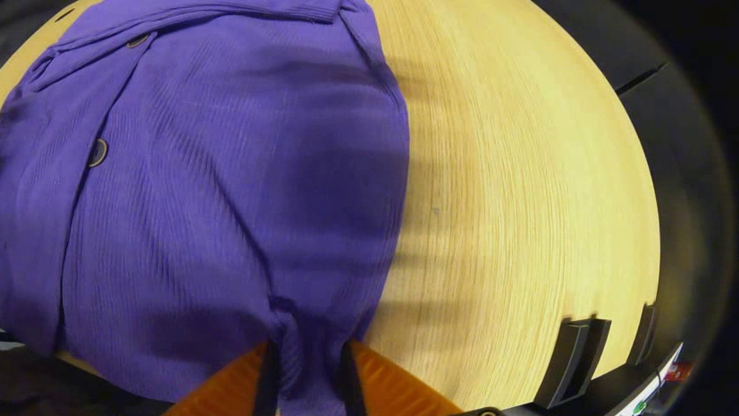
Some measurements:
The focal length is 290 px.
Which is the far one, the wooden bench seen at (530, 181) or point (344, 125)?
The wooden bench seen at (530, 181) is deeper.
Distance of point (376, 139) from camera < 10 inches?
Yes.
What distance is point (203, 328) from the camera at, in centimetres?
Estimated at 10.8 centimetres.
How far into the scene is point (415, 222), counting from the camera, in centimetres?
14.7 centimetres or so.
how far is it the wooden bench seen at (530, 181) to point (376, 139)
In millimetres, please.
Estimated: 111 millimetres.
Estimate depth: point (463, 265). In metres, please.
Point (463, 265) sits about 0.146 metres away.
